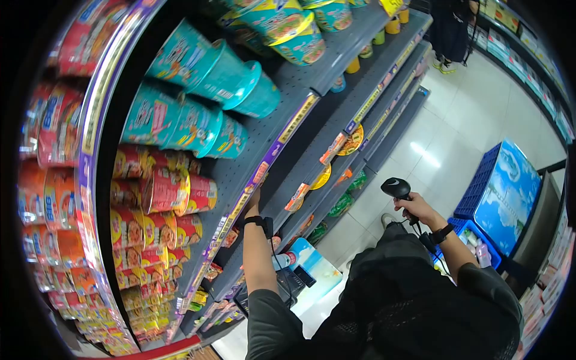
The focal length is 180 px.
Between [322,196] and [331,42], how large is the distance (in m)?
0.723

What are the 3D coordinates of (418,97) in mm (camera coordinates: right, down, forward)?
(956, -712, 1129)

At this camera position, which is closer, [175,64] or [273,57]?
[175,64]

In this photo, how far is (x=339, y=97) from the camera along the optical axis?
2.126 ft

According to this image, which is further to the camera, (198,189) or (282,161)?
(282,161)

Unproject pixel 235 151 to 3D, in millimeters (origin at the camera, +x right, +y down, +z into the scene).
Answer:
(-164, -89, 445)

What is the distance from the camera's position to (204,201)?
456mm

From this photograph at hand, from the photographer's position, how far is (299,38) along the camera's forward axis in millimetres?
306

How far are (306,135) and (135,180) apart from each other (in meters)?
0.652

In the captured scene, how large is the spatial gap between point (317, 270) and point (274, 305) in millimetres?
817

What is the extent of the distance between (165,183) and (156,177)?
0.029m

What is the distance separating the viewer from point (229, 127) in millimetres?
394

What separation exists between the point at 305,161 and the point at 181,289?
0.797 m

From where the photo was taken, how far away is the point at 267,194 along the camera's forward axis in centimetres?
76.5

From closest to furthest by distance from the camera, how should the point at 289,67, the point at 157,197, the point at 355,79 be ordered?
the point at 157,197, the point at 289,67, the point at 355,79

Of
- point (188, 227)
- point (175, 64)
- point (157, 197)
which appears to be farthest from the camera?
point (188, 227)

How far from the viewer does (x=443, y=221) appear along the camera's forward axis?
1.252 feet

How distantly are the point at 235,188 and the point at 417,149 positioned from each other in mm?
1403

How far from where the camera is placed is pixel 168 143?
0.294m

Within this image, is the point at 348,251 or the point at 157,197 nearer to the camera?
the point at 157,197

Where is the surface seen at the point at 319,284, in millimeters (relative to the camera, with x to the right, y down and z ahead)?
(129, 623, 1038)

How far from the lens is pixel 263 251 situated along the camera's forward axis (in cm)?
45.8

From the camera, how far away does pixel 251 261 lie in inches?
16.93
